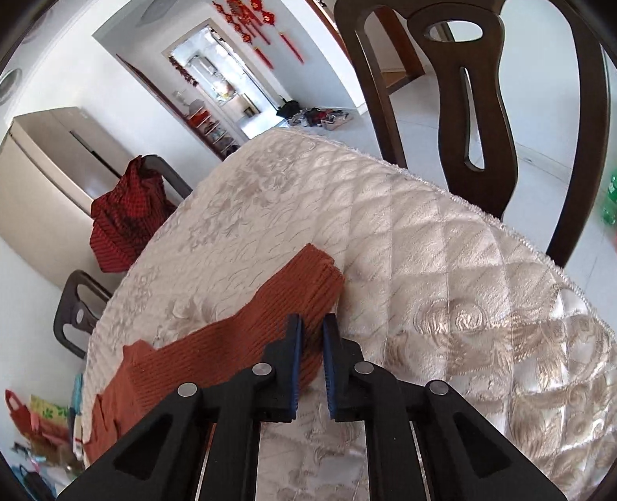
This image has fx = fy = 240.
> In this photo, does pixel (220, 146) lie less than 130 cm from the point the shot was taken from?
No.
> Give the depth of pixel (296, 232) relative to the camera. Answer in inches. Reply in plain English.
Measured from the camera, pixel (296, 232) is 7 in away.
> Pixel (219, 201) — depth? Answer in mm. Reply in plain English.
The distance from the camera to pixel (219, 201) is 337 mm.
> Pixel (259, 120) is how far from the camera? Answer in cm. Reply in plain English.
Pixel (259, 120) appears at a camera distance of 385 cm.
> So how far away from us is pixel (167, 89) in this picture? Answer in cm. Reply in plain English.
Seen from the camera, pixel (167, 89) lies at a depth of 208 cm.
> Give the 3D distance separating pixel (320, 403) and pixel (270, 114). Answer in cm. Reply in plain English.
The segment joining pixel (320, 403) and pixel (270, 114) has a length of 422 cm.
